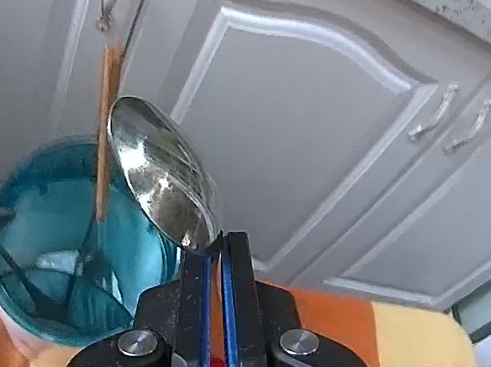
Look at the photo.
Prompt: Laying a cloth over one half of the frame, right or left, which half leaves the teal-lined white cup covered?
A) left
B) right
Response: A

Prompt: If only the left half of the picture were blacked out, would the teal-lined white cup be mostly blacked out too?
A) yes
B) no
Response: A

